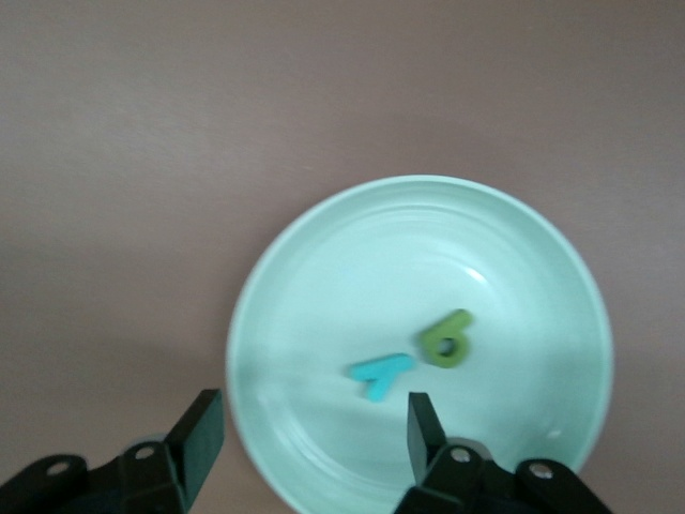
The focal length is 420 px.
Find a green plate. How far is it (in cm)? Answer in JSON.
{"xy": [321, 246], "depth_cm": 22.4}
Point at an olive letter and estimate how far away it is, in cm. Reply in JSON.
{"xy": [446, 337], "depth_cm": 23.1}
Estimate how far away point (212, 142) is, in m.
0.23
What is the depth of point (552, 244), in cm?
21.3
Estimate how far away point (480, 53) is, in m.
0.23
